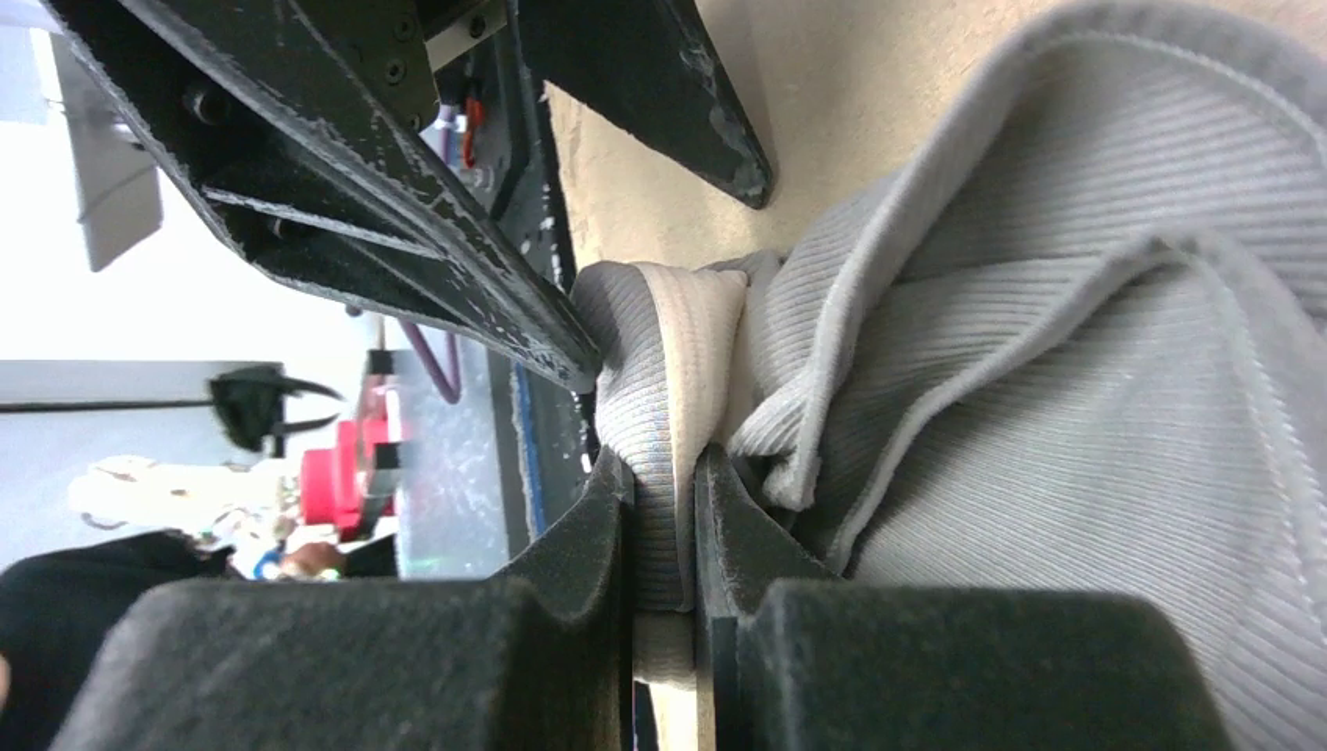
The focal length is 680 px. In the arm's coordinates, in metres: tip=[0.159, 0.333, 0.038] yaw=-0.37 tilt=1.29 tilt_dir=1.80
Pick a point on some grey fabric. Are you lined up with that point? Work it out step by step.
Grey fabric: pixel (1035, 355)
Where the gripper would land if lowered straight down: (759, 452)
Error right in the image ≈ 0.069 m
Error up in the image ≈ 0.019 m
Image right, in the arm's axes = (cos(yaw), sin(yaw)) = (cos(-0.37), sin(-0.37)) = (0.932, -0.362)
Image up, in the arm's axes = (-sin(yaw), cos(yaw)) = (0.362, 0.932)
Move = error right × image right + error up × image up = 0.069 × (0.932, -0.362) + 0.019 × (0.362, 0.932) = (0.071, -0.007) m
Goal = tip + move = (0.159, 0.333) + (0.071, -0.007) = (0.230, 0.326) m
Length of the move = √(0.071² + (-0.007)²) = 0.071 m
Lined up (within 0.02 m)? 0.071 ≥ 0.02, so no
